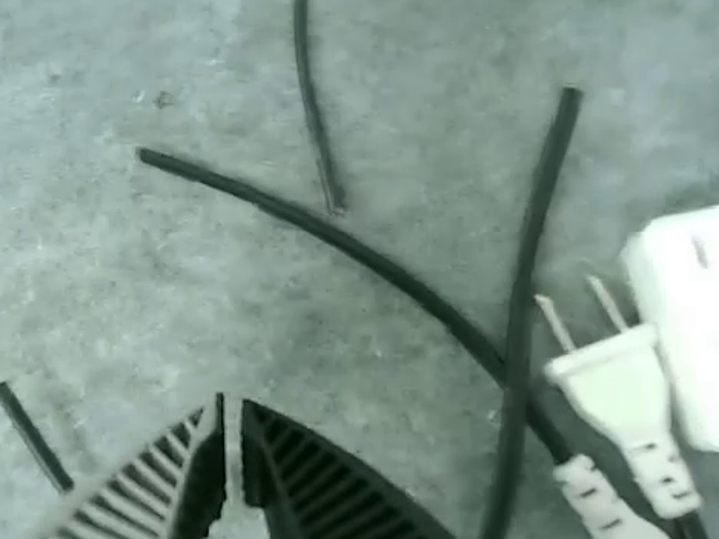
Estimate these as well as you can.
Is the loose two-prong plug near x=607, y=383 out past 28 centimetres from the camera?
No
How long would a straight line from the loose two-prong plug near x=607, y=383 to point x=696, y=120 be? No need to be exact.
Roughly 6 centimetres
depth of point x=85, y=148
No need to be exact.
Roughly 17 centimetres
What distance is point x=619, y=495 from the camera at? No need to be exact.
Roughly 15 centimetres
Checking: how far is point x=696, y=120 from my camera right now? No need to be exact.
Roughly 16 centimetres
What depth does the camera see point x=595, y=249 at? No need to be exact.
Roughly 16 centimetres
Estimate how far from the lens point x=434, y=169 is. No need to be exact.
Roughly 16 centimetres
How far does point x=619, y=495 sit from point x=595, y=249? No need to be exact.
Roughly 5 centimetres
